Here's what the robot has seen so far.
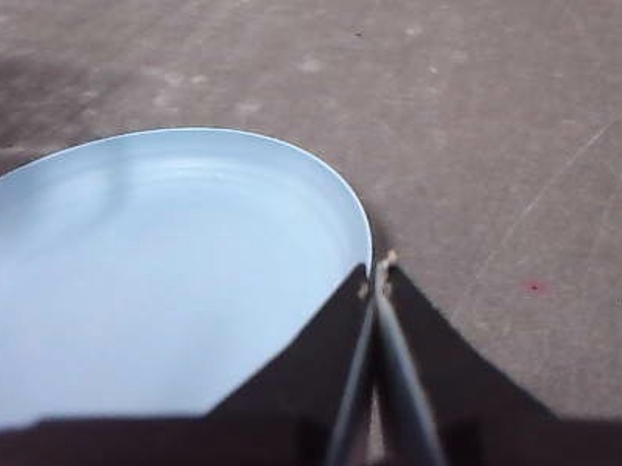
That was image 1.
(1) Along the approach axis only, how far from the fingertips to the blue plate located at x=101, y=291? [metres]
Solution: 0.147 m in the pointing direction.
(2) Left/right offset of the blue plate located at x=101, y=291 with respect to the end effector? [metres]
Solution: Roughly 0.119 m to the left for the blue plate located at x=101, y=291.
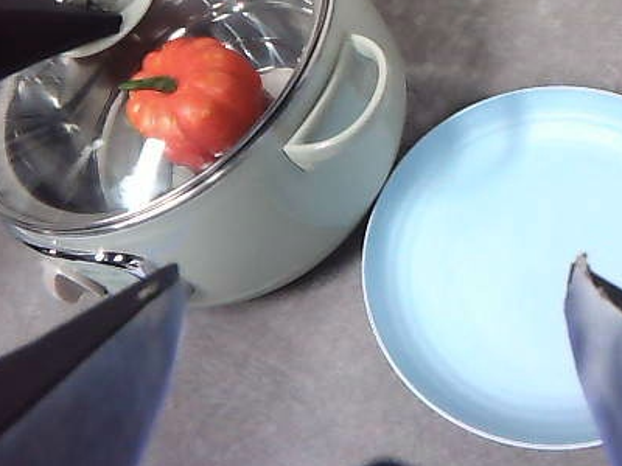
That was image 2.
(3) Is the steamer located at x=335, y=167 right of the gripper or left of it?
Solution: Pretty sure it's left.
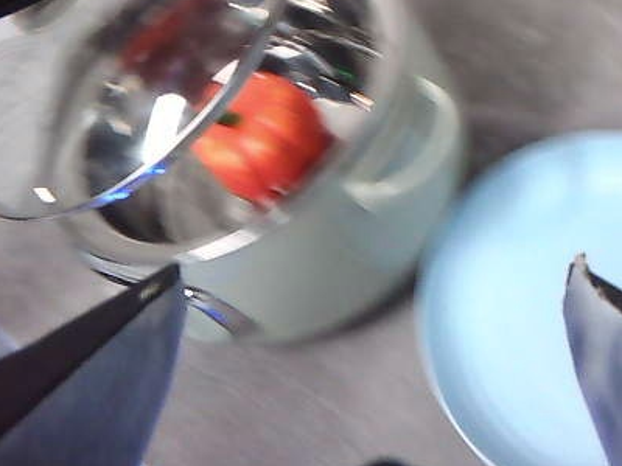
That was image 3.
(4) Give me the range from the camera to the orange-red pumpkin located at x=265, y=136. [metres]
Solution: I'd estimate 0.408 m.
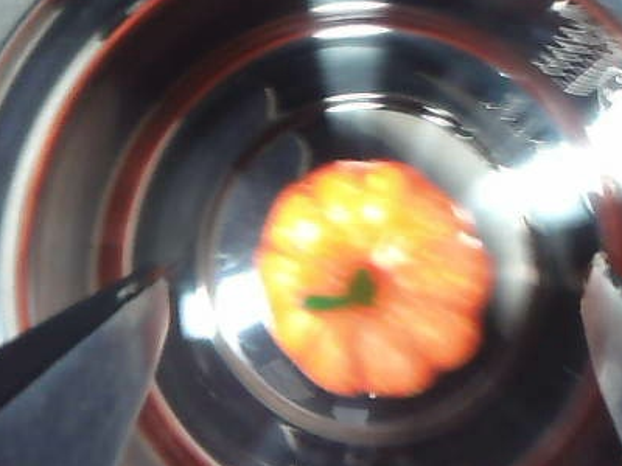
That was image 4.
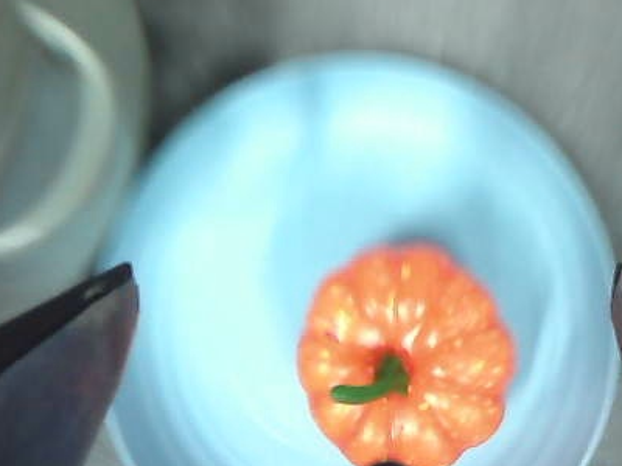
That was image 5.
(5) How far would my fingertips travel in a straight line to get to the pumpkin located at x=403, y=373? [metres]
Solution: Looks like 0.102 m.
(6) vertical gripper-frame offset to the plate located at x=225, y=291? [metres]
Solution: The plate located at x=225, y=291 is 0.090 m down.
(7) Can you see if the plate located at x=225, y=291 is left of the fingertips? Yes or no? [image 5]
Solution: yes
